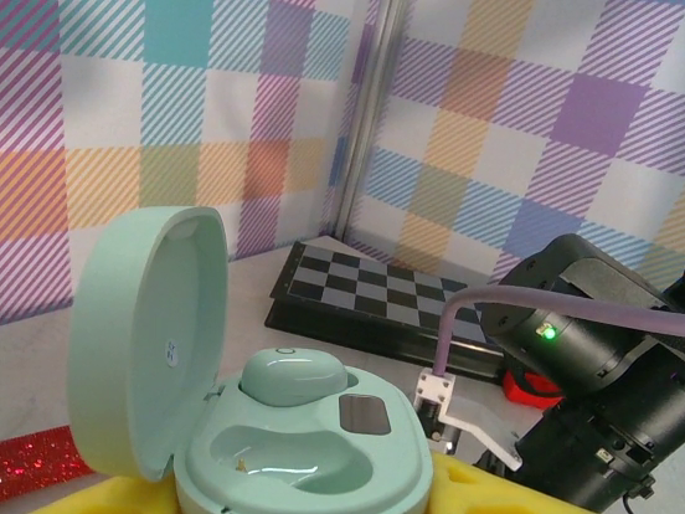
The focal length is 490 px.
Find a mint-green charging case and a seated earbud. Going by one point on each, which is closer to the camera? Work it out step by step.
Mint-green charging case: pixel (303, 497), depth ≈ 6.2 cm
Seated earbud: pixel (284, 378), depth ≈ 8.8 cm
Depths: 6.2 < 8.8
Closer to the camera: mint-green charging case
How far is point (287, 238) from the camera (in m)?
0.846
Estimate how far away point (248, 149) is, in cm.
68.5
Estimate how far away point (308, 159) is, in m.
0.799
